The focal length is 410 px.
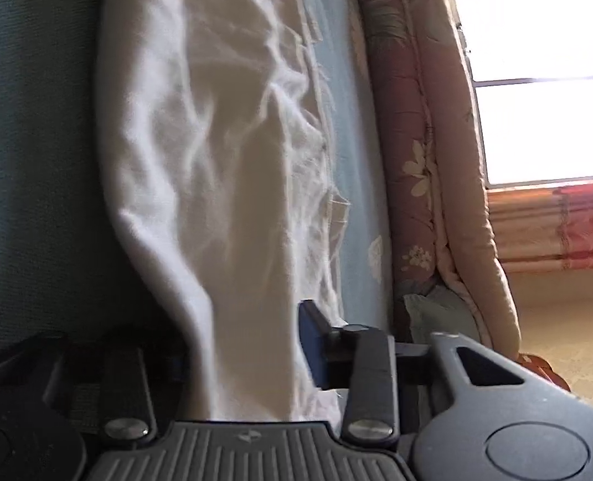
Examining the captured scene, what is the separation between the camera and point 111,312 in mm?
115

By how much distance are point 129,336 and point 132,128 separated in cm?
6.0

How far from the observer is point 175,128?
0.451ft

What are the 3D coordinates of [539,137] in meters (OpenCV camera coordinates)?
(1.524, -0.603, 2.185)

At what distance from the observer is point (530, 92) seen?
85.13 inches

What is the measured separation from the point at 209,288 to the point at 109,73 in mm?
84

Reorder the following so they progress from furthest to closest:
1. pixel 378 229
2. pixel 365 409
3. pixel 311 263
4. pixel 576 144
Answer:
pixel 576 144, pixel 378 229, pixel 311 263, pixel 365 409

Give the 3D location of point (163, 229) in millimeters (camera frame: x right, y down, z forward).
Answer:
(-41, -3, 122)

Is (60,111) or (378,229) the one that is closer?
(60,111)

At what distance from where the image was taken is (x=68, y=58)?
9.8 cm

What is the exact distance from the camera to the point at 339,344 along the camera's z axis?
3.90 inches

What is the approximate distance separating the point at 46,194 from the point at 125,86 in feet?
0.13

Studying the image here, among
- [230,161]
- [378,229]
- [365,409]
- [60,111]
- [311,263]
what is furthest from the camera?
[378,229]

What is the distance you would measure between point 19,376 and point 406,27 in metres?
0.94

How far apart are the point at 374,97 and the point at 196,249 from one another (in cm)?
77.1

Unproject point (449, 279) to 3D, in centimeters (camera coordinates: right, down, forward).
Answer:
(34.3, 8.9, 87.6)

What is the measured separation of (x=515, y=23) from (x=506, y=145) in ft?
2.67

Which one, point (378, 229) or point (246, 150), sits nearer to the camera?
point (246, 150)

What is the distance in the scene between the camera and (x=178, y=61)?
0.14 m

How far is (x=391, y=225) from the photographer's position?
83.7cm

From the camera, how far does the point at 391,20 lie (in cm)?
79.5

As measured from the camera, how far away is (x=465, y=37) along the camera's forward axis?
2.23 m

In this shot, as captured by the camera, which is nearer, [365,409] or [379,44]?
[365,409]
